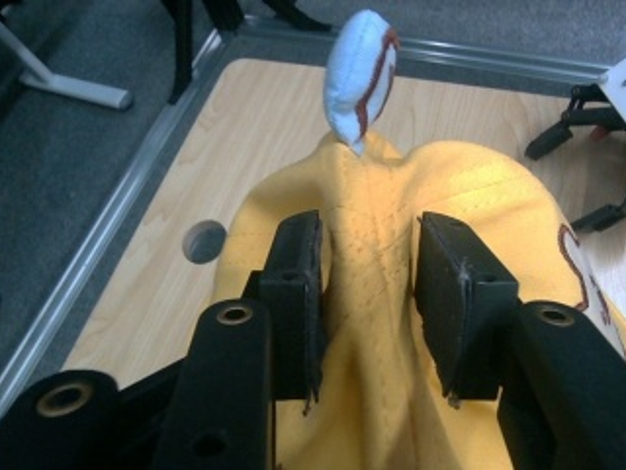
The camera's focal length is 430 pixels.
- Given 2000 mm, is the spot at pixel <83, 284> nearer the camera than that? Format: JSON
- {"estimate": true}
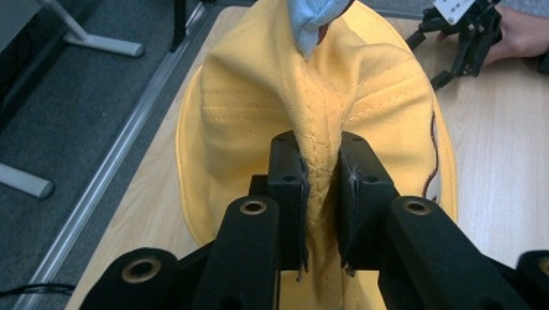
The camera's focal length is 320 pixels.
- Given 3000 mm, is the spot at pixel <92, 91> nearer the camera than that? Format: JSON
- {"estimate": true}
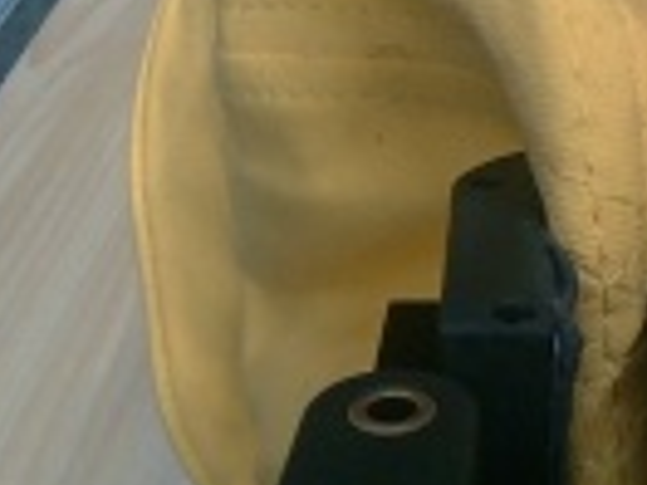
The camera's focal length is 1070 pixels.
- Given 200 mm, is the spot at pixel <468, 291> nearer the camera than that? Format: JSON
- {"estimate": true}
